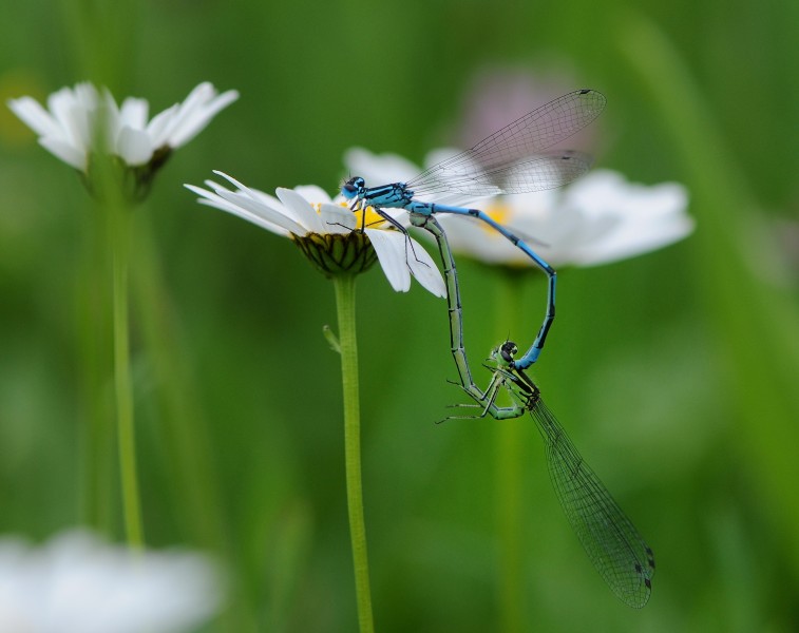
[INFO] length of the white daisy flower @ <557, 215> (metres): 0.04
[INFO] the mating damselfly pair overall length (metres): 0.05
[INFO] the daisy petal @ <247, 213> depth (from camera) (metres): 0.12
